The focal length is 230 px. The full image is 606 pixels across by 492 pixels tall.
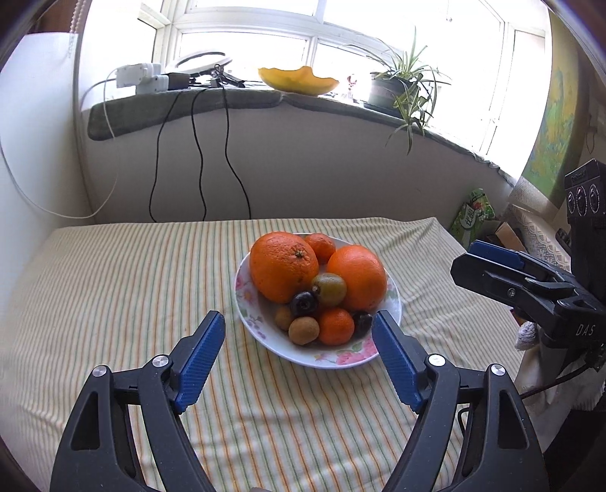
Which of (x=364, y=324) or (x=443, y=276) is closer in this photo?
(x=364, y=324)

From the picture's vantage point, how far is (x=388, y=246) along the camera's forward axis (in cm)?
35.8

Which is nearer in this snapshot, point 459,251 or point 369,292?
point 369,292

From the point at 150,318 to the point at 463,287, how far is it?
0.26 metres

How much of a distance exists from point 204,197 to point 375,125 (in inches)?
16.31

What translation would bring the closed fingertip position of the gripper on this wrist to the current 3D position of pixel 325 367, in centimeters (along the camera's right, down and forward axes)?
(2.2, 5.6, 3.4)

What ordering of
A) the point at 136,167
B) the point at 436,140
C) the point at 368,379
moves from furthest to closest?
the point at 436,140, the point at 136,167, the point at 368,379

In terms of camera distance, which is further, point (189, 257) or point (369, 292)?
point (189, 257)

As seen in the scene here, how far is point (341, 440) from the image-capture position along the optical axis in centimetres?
14.0

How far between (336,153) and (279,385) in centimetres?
46.6

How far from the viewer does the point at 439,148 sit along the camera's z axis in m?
0.53

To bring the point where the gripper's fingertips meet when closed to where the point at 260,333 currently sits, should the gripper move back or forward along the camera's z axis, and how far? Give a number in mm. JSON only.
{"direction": "forward", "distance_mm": 52}

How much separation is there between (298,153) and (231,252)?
0.927ft

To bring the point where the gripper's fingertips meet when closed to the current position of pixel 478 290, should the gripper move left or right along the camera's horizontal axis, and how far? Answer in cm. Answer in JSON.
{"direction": "right", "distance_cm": 9.3}

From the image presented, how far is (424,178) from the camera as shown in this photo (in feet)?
1.93

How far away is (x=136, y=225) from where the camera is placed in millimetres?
297

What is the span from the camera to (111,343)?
0.532 feet

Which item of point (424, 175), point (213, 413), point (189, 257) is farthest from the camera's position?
point (424, 175)

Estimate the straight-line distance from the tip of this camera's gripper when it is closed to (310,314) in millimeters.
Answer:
68

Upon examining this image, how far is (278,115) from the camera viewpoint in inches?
15.66

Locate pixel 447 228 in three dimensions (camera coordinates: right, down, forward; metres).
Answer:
(0.589, -0.089, 0.780)

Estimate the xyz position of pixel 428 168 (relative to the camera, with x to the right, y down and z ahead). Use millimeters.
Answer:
(379, -240, 569)

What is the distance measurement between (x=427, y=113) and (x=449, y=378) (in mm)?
491

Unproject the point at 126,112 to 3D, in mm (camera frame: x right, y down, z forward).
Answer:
(-333, -269, 297)

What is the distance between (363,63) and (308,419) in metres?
1.44

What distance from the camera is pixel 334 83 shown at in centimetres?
39.6

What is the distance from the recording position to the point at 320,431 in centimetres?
14.6
